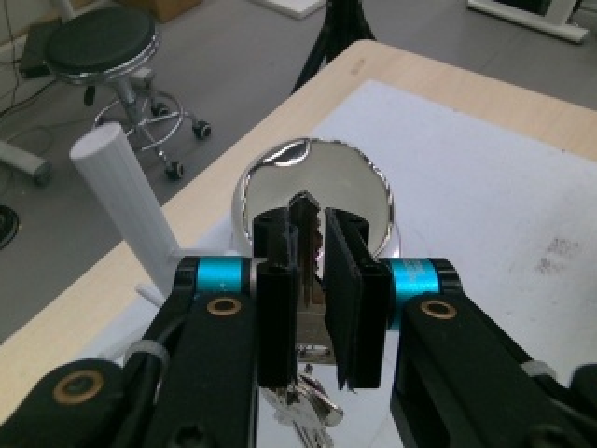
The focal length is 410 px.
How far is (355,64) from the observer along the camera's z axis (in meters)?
0.622

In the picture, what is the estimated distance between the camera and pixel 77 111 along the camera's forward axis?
158.8cm

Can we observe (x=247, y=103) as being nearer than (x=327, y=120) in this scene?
No

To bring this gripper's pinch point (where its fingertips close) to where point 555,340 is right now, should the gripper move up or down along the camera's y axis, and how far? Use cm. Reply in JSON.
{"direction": "down", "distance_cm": 8.9}

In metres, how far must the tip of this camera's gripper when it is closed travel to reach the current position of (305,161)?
0.242

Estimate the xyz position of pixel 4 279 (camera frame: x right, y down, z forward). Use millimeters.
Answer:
(-879, 165, 1141)

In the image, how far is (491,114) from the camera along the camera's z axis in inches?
21.37

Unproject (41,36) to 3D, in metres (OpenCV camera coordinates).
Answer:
(-1.246, -0.911, 1.865)

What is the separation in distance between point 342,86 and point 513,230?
308 mm

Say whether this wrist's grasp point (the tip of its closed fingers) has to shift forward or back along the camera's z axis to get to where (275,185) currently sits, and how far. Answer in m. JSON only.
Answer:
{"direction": "forward", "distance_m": 0.229}

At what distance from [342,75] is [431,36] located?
1.399m

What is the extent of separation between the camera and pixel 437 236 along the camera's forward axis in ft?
1.353

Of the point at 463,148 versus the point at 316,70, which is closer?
the point at 463,148

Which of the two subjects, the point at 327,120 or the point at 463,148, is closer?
the point at 463,148

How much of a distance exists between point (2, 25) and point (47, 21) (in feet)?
2.270

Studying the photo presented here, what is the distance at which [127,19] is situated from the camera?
1.091 m

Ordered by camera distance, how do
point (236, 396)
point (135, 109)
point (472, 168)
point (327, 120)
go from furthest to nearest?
point (135, 109)
point (327, 120)
point (472, 168)
point (236, 396)

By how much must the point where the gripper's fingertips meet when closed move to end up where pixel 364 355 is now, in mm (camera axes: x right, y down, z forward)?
(12, 19, -31)

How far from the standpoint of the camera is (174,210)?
46.4cm

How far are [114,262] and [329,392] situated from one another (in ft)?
0.858

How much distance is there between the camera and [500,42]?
172.4 cm

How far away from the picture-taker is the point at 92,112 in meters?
1.571

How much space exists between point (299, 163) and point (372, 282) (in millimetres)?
276

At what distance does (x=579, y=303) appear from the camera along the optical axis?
0.367 metres

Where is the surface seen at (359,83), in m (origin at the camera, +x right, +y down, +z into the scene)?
(0.087, -0.204, 0.594)

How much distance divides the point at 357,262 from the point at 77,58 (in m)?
1.156

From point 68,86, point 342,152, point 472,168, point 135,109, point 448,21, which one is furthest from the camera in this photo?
point 448,21
